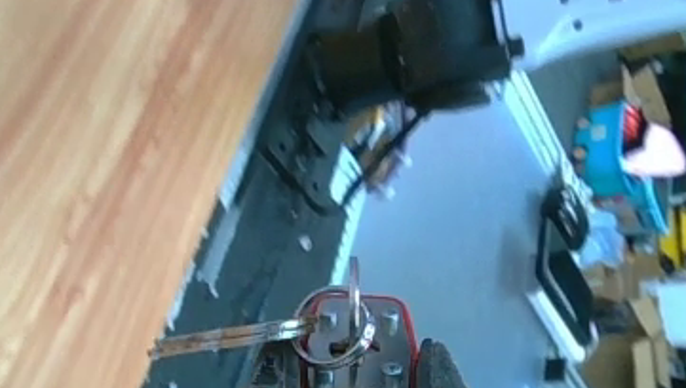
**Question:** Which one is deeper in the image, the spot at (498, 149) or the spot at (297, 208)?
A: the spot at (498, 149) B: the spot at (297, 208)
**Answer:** A

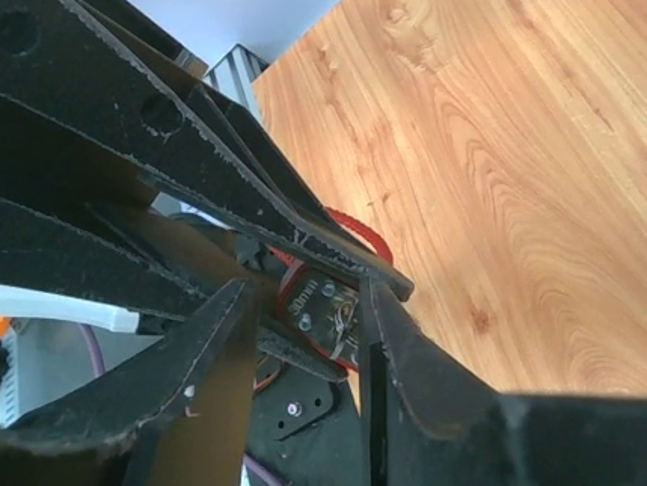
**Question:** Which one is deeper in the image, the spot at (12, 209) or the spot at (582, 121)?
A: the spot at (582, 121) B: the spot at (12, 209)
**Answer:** A

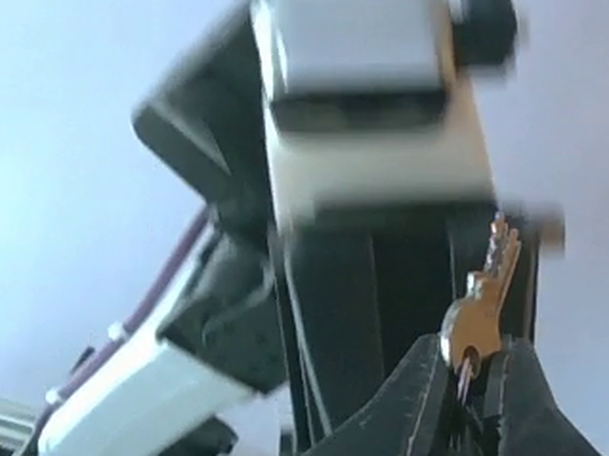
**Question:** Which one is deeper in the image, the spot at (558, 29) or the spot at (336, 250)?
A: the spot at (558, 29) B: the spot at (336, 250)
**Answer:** A

